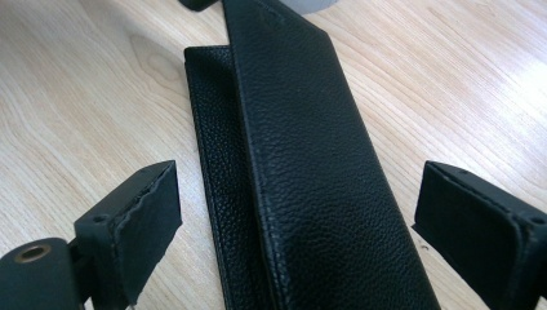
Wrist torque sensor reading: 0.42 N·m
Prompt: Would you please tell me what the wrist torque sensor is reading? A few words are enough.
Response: 0.42 N·m

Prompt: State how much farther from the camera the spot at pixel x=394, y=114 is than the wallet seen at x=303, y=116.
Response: By about 6.3 cm.

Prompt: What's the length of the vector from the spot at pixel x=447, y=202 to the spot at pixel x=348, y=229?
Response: Close to 4.1 cm.

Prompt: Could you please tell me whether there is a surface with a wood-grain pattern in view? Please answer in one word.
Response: Yes

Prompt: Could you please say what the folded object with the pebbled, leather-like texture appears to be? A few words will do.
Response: A leather-look wallet

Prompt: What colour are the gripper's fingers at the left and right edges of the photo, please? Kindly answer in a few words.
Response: Black

